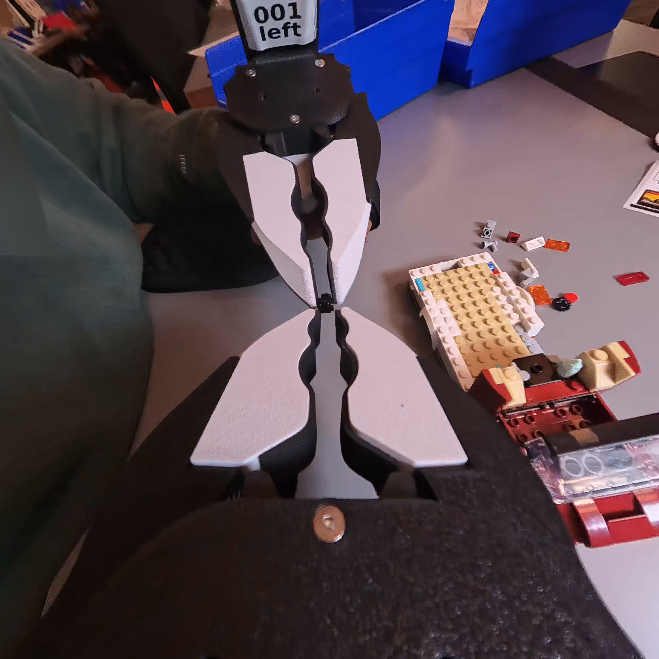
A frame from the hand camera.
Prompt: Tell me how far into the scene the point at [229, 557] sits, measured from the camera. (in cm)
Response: Roughly 4.5 centimetres.

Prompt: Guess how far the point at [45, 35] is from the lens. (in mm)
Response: Roughly 2609 millimetres.

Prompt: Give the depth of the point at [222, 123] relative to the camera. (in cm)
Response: Depth: 15.8 centimetres.

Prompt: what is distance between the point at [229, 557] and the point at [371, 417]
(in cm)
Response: 4.2 centimetres

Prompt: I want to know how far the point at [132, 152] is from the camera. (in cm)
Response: Close to 28.9 centimetres.

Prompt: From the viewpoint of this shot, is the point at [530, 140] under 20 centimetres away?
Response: No.

